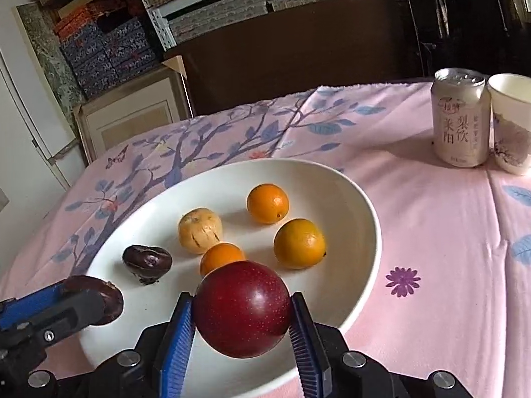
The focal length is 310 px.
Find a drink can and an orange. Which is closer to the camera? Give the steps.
Drink can: pixel (461, 107), depth ≈ 21.3 cm
Orange: pixel (267, 202), depth ≈ 26.3 cm
Compare the depths: 21.3 < 26.3
Closer to the camera: drink can
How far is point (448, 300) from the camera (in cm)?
16.8
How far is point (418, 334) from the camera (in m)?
0.16
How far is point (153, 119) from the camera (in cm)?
119.8
